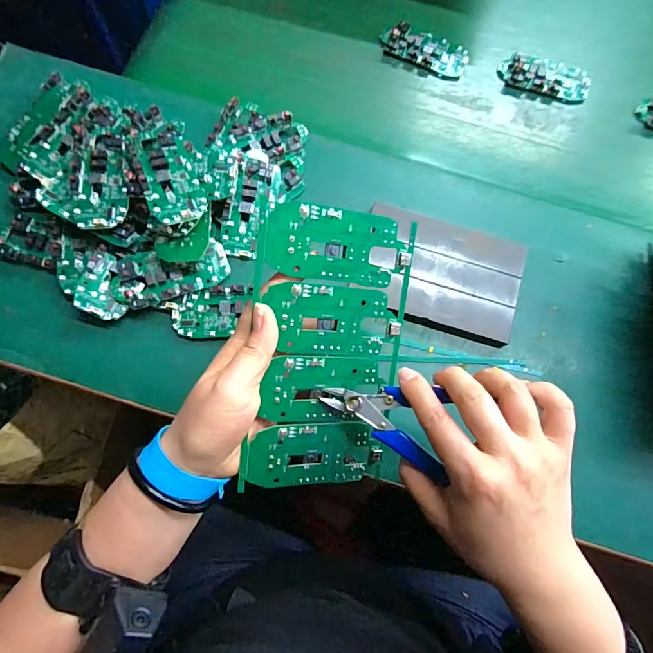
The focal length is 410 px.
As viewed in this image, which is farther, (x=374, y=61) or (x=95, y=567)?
(x=374, y=61)

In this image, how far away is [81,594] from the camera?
0.787ft

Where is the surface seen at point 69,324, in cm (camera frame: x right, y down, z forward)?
(-22.0, -0.1, 34.9)

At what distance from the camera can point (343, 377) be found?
0.282m

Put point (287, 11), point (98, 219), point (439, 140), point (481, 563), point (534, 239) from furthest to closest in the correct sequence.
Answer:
point (287, 11), point (439, 140), point (534, 239), point (98, 219), point (481, 563)

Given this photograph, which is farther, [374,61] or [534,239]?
[374,61]

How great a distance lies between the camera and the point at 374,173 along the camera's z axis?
1.359 feet

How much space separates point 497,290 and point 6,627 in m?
0.436

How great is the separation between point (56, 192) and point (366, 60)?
0.340 m

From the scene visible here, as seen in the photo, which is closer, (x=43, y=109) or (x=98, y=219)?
(x=98, y=219)

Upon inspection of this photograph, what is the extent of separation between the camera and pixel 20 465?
0.497 metres

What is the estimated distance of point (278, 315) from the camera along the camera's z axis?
0.257 metres

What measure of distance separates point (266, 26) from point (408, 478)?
48.9cm

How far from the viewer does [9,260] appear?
1.183 feet

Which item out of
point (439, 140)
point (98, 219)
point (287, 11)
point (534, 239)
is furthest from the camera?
point (287, 11)

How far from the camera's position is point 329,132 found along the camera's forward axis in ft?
1.383

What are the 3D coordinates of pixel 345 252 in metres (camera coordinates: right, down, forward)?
(0.012, -0.047, 0.268)

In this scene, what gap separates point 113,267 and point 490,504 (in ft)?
1.097

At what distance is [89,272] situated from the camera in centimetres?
34.7

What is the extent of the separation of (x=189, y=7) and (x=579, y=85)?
43.3cm

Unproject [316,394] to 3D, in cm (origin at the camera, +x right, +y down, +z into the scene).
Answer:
(-0.7, 4.7, 27.7)

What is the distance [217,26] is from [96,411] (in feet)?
1.580

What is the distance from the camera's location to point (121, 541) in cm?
24.2
